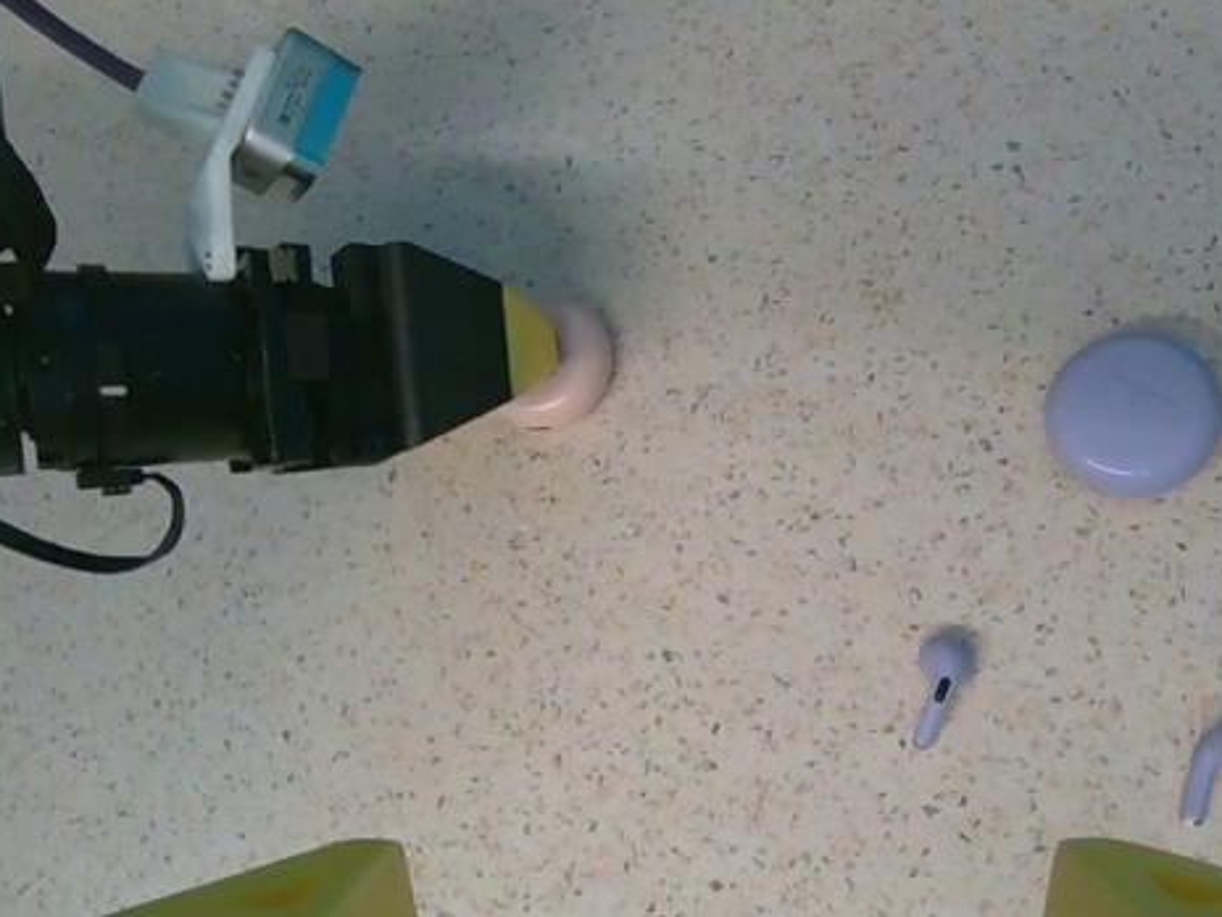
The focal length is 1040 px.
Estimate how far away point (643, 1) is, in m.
0.415
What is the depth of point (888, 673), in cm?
31.9
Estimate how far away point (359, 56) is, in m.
0.462
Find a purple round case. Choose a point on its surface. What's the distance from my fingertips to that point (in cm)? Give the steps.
Where the fingertips would meet: pixel (727, 891), depth ~ 9.3 cm
Purple round case: pixel (1136, 412), depth ~ 29.4 cm
Forward = object depth - fingertip depth = 29.4 - 9.3 = 20.1 cm
Right of the fingertips ~ 12.0 cm
Down from the fingertips ~ -6.2 cm
Total distance = sqrt(forward**2 + right**2 + down**2) = sqrt(20.1**2 + 12.0**2 + (-6.2)**2) = 24.2 cm
